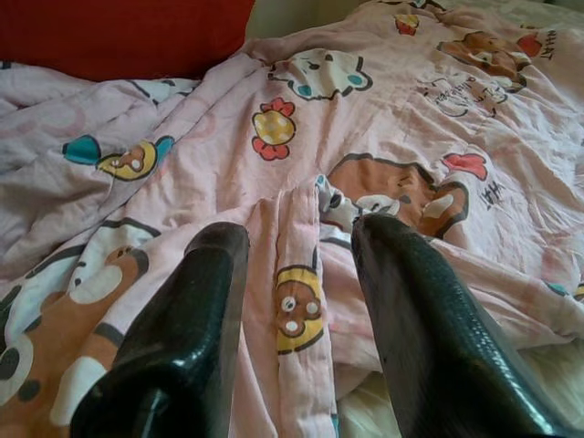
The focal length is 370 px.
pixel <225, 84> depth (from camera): 23 in
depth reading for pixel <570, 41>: 29 in
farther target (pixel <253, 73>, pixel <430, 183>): Pixel <253, 73>
